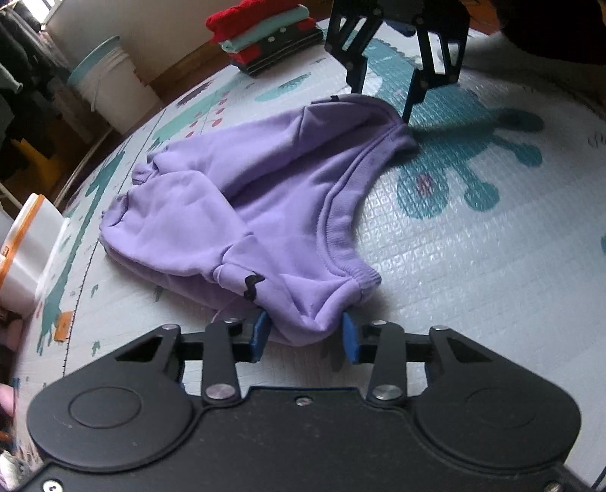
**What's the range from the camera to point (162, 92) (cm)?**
About 117.5cm.

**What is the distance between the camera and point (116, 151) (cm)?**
About 82.8cm.

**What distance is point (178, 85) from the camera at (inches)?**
About 39.6in.

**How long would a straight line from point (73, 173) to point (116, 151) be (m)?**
About 0.624m.

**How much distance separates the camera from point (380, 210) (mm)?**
About 187mm.

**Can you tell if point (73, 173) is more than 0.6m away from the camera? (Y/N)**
Y.

